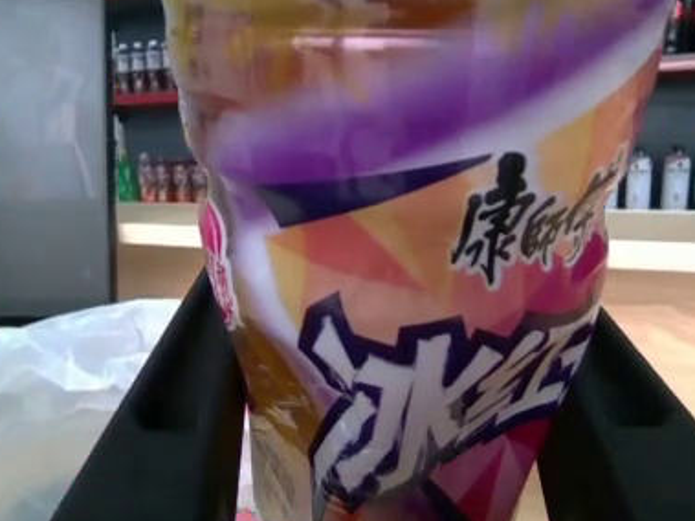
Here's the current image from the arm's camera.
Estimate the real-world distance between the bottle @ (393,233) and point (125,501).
The distance from the bottle @ (393,233) to point (125,501) is 4.3 centimeters.
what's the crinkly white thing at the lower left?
looks like a plastic bag
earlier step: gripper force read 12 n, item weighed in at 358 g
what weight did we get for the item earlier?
the item weighed 358 g.
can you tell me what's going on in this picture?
a gripper is around a colorful drink bottle with chinese writing on its label, with shelves of more bottles in the background.
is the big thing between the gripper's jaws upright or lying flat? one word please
upright
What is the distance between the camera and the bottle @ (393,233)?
The scene depth at the bottle @ (393,233) is 6.7 centimeters.
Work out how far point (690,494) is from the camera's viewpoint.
The camera sees point (690,494) at a depth of 7.0 centimeters.
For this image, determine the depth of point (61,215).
In this image, the depth of point (61,215) is roughly 54.4 centimeters.
